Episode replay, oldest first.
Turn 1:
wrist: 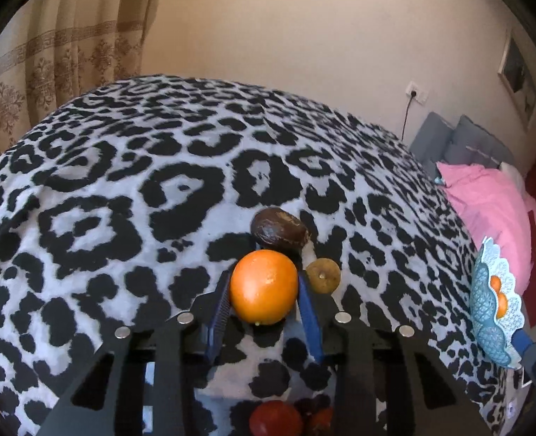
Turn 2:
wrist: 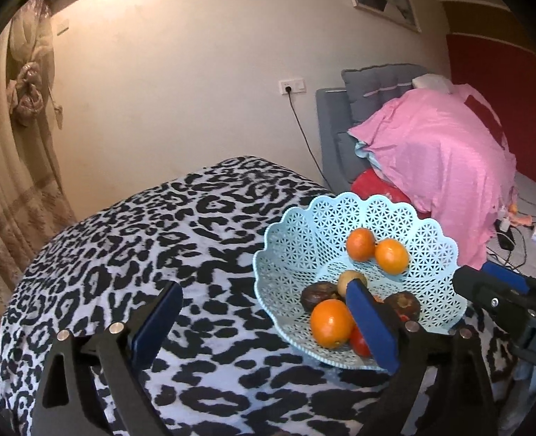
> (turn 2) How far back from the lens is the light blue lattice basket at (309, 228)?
It's about 26.2 cm away.
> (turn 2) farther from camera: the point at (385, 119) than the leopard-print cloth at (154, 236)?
yes
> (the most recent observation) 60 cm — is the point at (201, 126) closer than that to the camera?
no
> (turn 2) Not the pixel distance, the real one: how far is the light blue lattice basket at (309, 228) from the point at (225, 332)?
It's about 15.3 cm.
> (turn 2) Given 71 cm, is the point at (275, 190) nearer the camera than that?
yes
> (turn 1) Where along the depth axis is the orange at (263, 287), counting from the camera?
Roughly 10.0 cm from the viewpoint.
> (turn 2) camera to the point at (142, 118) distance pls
The depth is 93.5 cm.
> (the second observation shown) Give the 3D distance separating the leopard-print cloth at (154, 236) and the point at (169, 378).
24.2 cm
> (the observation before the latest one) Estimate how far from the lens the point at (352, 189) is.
Looks like 23.1 cm.
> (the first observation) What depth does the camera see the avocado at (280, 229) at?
I'd say 13.5 cm.
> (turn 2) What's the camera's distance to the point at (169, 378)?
About 14.9 cm from the camera.
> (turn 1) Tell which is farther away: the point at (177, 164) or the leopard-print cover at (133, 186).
the point at (177, 164)
